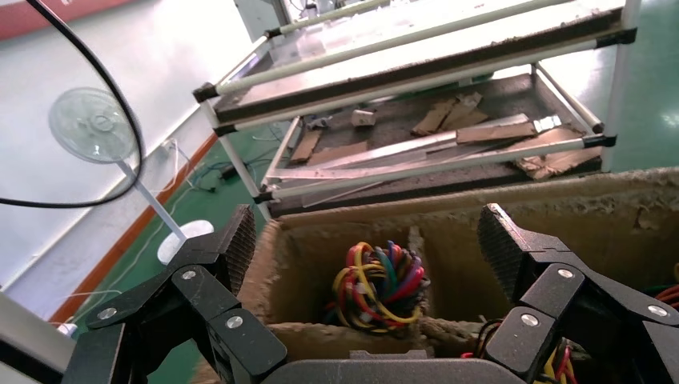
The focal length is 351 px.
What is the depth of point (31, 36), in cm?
175.8
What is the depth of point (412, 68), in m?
0.886
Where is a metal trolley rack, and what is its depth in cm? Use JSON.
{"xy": [424, 105], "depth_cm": 156.4}
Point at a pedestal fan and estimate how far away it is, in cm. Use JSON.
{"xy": [91, 123], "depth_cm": 152.5}
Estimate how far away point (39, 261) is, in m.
1.778
